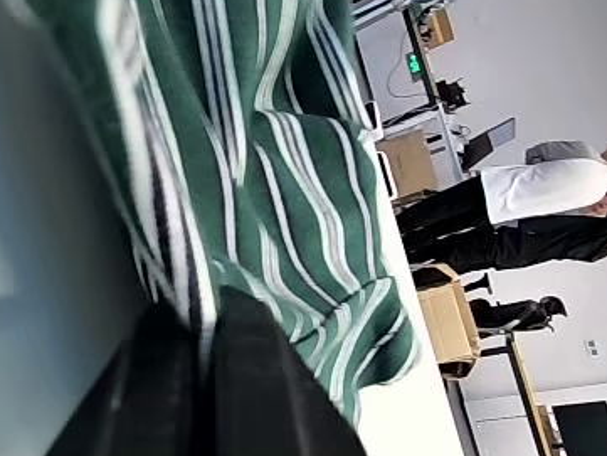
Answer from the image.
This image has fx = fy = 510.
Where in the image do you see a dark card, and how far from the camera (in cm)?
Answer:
I don't see the dark card anywhere in the frame.
depth check: the T-shirt seen at <211, 53> vs pixel <274, 234>, which is farther
Reply in plain English.
Answer:
Farther: pixel <274, 234>
Please tell me whether pixel <273, 384> or pixel <296, 273> is farther from the camera. Reply in plain English.
Answer:
Pixel <296, 273> is the more distant one.
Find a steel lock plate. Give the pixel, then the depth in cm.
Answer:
I don't see any steel lock plate in this image.
Give me the depth of pixel <209, 15>. Give it in cm. Reply in plain English.
Answer:
I'd estimate 13.0 centimeters.
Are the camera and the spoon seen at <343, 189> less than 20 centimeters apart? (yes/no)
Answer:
I can't see the spoon here.
